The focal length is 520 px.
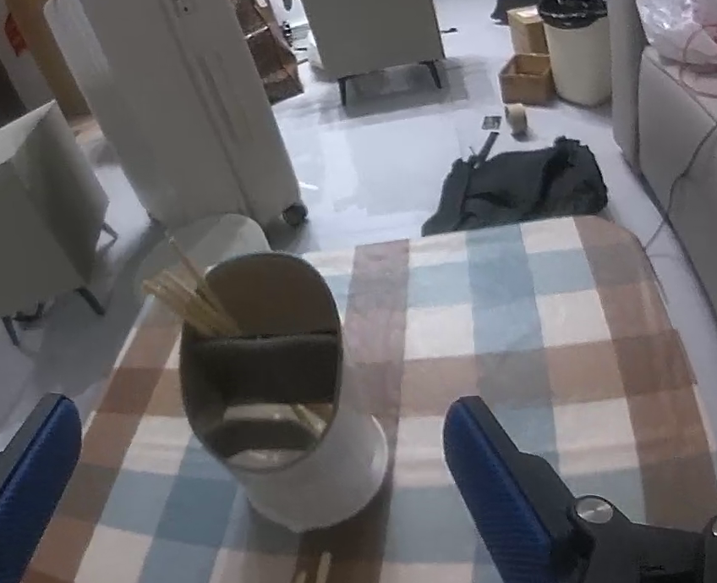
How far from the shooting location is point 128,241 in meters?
1.45

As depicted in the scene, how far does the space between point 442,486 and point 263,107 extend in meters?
0.94

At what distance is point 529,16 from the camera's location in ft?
5.34

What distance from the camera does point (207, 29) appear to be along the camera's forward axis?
904mm

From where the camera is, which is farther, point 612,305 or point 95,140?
point 95,140

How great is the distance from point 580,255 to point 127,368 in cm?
50.6

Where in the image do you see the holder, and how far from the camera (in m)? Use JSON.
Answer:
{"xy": [286, 399], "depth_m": 0.337}

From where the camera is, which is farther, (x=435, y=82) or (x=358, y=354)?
(x=435, y=82)

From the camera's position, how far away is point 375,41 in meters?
1.62

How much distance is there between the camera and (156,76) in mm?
894

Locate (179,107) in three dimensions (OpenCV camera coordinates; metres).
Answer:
(-0.350, -0.368, 0.951)

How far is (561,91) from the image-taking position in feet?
4.75

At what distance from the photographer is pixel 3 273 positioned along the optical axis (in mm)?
1036

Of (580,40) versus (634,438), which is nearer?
(634,438)

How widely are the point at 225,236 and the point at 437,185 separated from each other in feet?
1.88

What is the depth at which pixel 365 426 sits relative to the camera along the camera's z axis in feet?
1.15

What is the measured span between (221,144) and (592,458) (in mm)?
935

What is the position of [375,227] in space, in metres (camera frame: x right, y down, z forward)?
(0.042, -0.151, 1.228)
